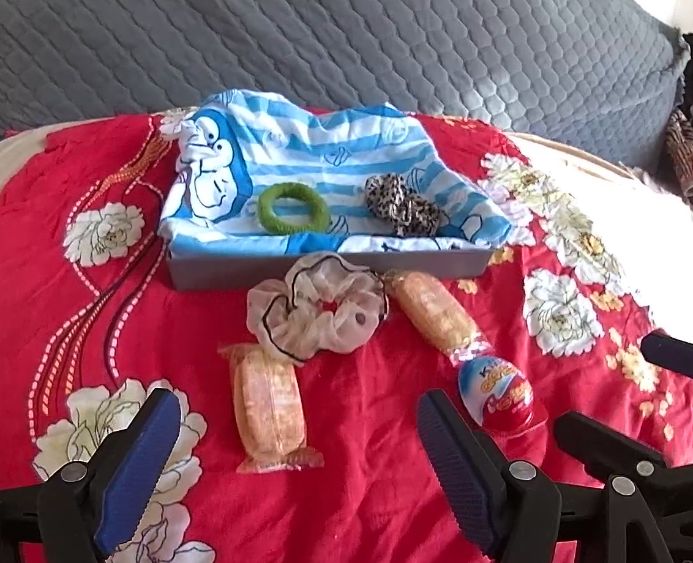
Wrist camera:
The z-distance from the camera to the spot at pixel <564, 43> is 699 mm.
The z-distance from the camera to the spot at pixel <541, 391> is 283 mm.
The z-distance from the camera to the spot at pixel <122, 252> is 307 mm.
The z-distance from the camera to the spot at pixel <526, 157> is 583 mm.
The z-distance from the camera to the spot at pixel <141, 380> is 241 mm.
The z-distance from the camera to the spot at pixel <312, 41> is 593 mm.
